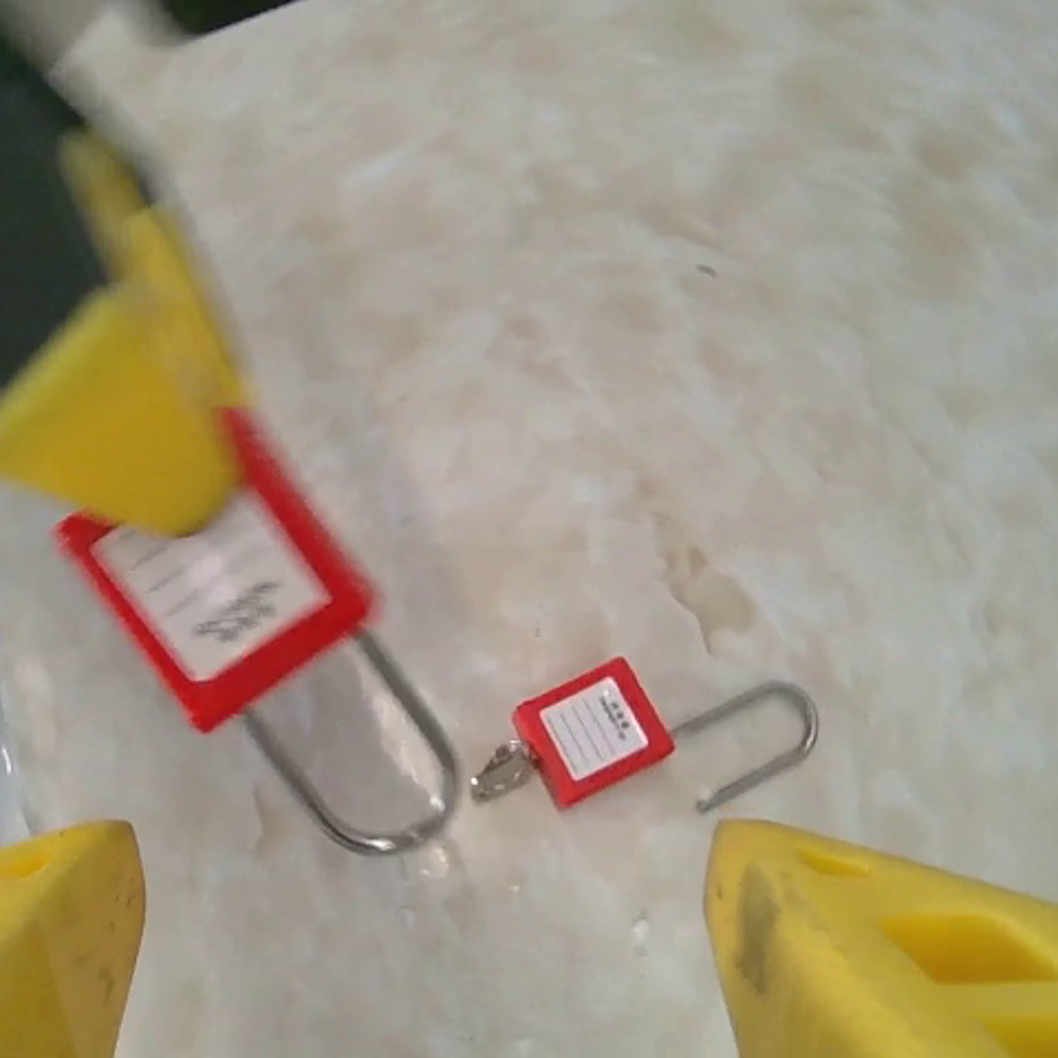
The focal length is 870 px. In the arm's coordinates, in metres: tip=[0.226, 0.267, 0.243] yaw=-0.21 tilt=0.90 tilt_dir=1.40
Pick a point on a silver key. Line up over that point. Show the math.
Silver key: at (501, 770)
Spot straight below the gripper: (451, 924)
Offset right in the image ≈ 0.020 m
Offset up in the image ≈ 0.052 m
Image right, in the arm's axes = (cos(yaw), sin(yaw)) = (cos(-0.21), sin(-0.21)) = (0.978, -0.208)
Image up, in the arm's axes = (-sin(yaw), cos(yaw)) = (0.208, 0.978)
Move = offset right × image right + offset up × image up = 0.020 × (0.978, -0.208) + 0.052 × (0.208, 0.978) = (0.030, 0.047) m
Target = tip + move = (0.226, 0.267) + (0.030, 0.047) = (0.256, 0.314) m
Distance to move = √(0.030² + 0.047²) = 0.056 m
Lined up already (within 0.02 m)? 0.056 ≥ 0.02, so no
